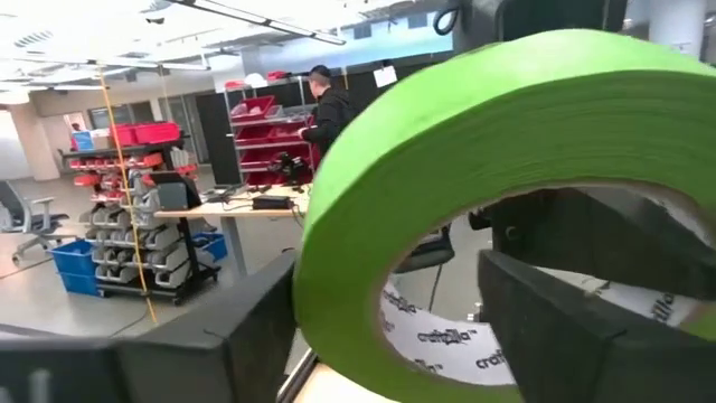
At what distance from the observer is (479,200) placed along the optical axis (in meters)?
0.072

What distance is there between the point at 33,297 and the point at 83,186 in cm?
119.2

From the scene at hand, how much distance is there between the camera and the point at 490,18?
0.164m

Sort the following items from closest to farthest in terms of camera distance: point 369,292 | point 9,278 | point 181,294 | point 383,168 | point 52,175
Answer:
point 383,168 → point 369,292 → point 181,294 → point 9,278 → point 52,175

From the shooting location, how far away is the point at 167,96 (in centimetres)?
525.5

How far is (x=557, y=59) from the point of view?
2.46 inches

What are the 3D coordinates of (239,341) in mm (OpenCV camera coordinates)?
(-21, 24, 63)

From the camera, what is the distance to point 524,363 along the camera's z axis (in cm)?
8.3

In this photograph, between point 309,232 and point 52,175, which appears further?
point 52,175

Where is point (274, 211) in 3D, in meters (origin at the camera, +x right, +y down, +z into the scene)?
(-0.558, 0.039, 2.342)

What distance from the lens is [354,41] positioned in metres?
5.425

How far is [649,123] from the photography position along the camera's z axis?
2.44 inches

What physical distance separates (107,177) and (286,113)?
3255 mm

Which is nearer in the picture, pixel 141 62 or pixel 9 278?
pixel 9 278

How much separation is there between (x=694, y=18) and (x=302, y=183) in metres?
4.241

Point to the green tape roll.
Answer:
[470, 157]

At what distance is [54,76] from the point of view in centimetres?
492.4

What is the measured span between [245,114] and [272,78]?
0.698m
